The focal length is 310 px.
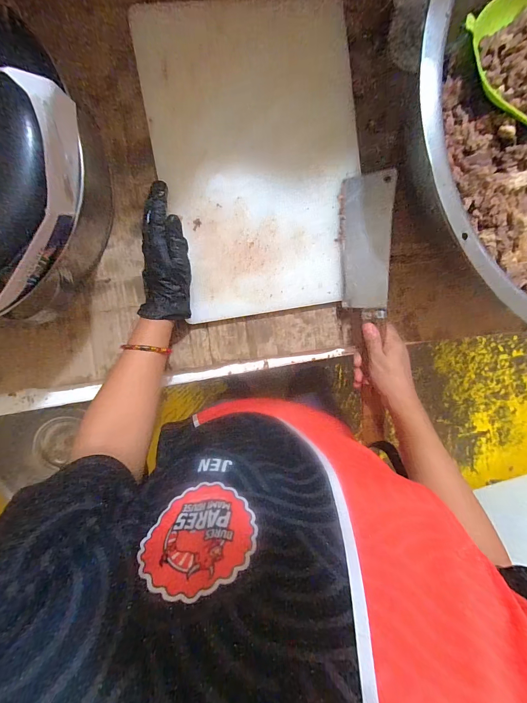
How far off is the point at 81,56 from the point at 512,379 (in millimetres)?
1911

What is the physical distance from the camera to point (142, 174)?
477 millimetres

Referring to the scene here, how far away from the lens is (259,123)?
1.570ft

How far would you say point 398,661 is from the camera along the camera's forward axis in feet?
0.49

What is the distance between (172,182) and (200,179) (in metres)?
0.04

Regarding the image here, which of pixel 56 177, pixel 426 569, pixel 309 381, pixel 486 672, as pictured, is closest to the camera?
pixel 486 672

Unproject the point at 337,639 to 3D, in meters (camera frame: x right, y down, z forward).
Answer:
(0.036, 0.139, 0.154)

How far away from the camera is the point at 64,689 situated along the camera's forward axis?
0.13m

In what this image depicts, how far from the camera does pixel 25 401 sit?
49.4cm

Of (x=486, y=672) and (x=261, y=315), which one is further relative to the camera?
(x=261, y=315)

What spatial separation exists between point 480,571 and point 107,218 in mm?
575

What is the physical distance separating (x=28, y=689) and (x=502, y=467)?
6.115 feet

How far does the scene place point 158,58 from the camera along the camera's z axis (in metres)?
0.45

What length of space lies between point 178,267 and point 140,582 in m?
0.35

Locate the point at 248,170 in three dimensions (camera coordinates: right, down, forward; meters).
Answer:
(-0.024, -0.279, 0.481)

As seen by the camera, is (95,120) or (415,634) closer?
(415,634)

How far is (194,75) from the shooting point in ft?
1.52

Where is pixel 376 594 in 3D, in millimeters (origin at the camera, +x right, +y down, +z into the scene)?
(63, 136, 178)

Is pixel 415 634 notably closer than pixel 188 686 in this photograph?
No

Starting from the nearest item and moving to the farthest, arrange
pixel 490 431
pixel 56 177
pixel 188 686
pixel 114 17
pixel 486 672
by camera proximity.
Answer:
pixel 188 686 → pixel 486 672 → pixel 56 177 → pixel 114 17 → pixel 490 431

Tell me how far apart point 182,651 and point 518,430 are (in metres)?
1.86

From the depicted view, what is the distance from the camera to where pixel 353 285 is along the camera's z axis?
1.632 feet

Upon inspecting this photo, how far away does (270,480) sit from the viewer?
23.8cm
